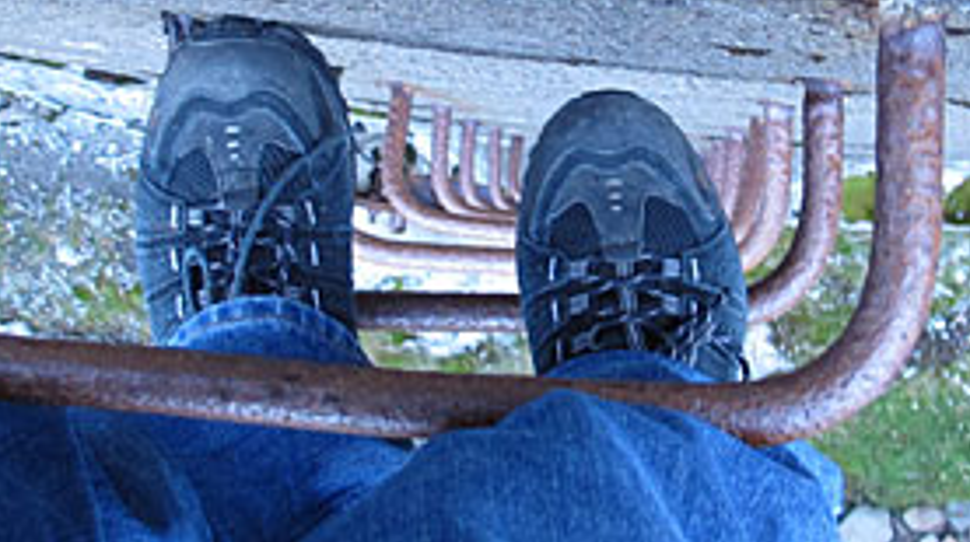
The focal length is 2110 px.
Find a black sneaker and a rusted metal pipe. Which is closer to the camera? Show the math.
Black sneaker: pixel (243, 173), depth ≈ 112.9 cm
Rusted metal pipe: pixel (302, 379), depth ≈ 75.7 cm
Depths: 75.7 < 112.9
Answer: rusted metal pipe
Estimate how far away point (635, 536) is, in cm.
76.6
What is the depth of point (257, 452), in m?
0.90
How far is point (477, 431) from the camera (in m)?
0.79
